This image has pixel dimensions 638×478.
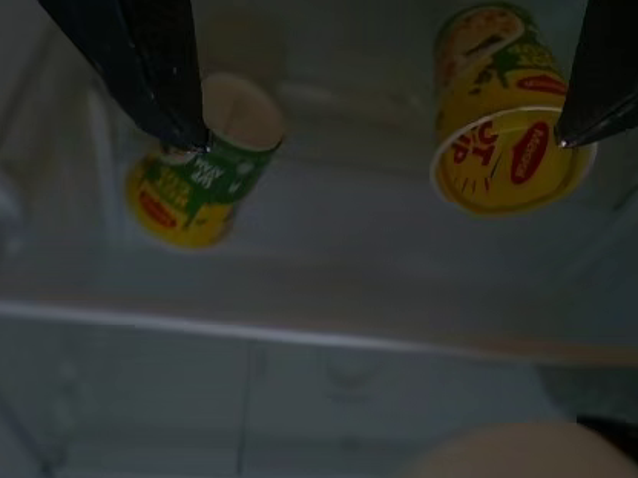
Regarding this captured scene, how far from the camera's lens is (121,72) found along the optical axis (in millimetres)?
79

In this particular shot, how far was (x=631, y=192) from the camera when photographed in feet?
1.517

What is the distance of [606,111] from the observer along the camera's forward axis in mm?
86

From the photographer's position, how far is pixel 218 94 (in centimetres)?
36.7

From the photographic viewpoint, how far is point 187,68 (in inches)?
3.62

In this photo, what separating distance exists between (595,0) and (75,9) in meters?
0.073

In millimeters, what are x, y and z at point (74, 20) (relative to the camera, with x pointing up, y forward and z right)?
(26, 72, -29)

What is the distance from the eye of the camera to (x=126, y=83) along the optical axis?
0.265ft

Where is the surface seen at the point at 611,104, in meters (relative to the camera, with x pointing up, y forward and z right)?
(0.019, 0.085, 0.041)

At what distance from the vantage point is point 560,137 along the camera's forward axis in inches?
4.02

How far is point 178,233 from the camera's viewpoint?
37.0 centimetres
